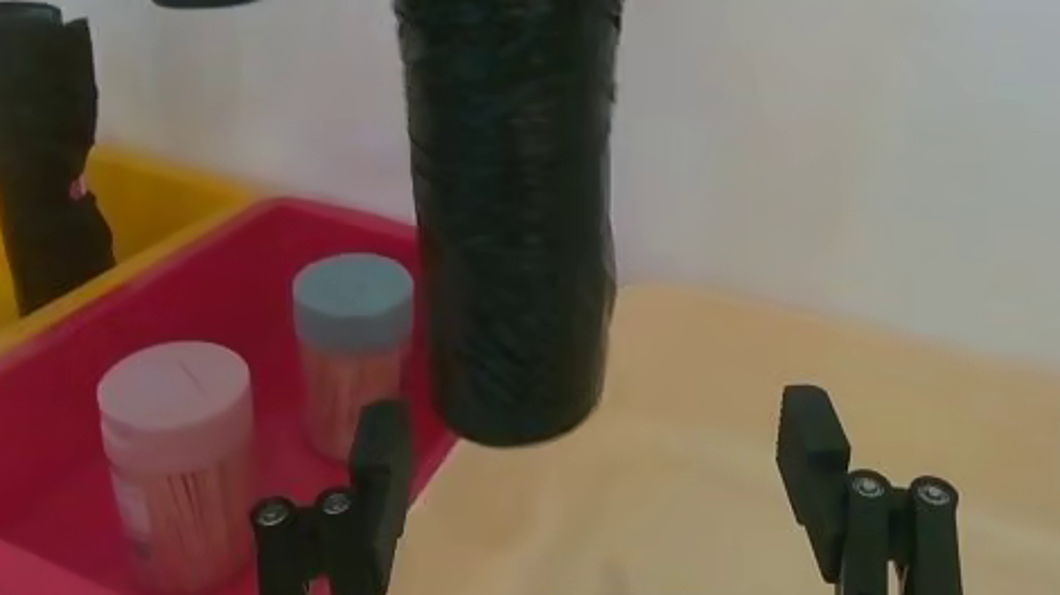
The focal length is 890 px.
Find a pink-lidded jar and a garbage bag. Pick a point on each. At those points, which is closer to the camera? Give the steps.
Pink-lidded jar: at (174, 400), depth ≈ 29.9 cm
Garbage bag: at (28, 66), depth ≈ 39.3 cm
Depths: 29.9 < 39.3
Answer: pink-lidded jar
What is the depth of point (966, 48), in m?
0.34
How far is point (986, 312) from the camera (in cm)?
38.0
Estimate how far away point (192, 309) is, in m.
0.42
